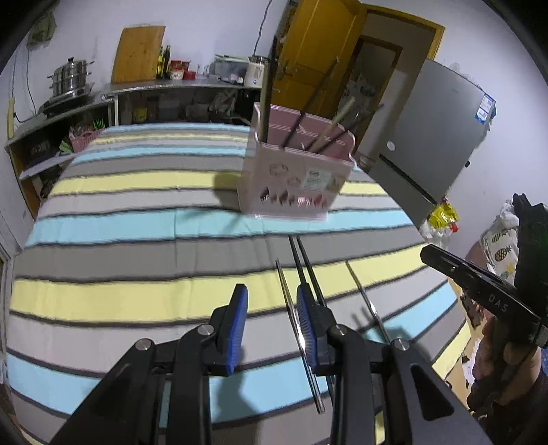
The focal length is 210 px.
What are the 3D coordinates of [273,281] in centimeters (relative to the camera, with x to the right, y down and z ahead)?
(0.3, 5.2, 23.8)

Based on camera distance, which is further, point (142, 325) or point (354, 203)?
point (354, 203)

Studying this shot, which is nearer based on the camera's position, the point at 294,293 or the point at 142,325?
the point at 142,325

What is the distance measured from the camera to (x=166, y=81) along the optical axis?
91.6 centimetres

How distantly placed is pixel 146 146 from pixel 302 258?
381 millimetres

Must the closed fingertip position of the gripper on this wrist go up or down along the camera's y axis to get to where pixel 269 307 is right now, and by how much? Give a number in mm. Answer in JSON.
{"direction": "down", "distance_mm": 42}

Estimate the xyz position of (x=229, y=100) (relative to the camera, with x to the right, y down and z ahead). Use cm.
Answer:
(-33.4, -109.5, 143.2)

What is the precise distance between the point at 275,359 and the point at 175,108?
1.63 meters

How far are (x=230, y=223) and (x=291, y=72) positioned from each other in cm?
165.2

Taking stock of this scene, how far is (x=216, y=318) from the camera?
0.09 meters

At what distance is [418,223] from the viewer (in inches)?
41.64

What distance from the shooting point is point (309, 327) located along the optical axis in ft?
0.28

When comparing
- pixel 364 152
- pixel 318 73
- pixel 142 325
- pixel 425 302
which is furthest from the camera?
pixel 364 152

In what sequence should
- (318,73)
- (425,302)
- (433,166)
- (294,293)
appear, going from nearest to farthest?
(294,293) → (425,302) → (433,166) → (318,73)

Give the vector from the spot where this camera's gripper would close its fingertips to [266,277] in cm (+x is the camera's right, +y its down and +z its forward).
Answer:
(-0.5, 1.4, 10.8)

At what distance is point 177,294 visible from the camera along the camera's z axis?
0.638 ft

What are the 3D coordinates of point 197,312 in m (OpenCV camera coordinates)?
(-0.072, 0.075, 0.188)

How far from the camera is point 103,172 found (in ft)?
0.90

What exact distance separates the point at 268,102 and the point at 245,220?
159mm

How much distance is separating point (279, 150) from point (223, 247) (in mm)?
133

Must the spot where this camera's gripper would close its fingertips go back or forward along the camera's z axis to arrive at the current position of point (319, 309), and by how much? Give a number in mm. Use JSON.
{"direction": "back", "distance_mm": 36}

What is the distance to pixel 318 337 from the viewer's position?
0.249 ft

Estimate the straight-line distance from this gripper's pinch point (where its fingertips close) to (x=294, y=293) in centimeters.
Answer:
11.1

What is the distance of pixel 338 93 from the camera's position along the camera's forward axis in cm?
273.4

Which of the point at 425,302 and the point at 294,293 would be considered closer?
the point at 294,293

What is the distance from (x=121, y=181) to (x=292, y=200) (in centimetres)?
27.9

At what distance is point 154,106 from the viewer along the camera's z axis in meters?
1.11
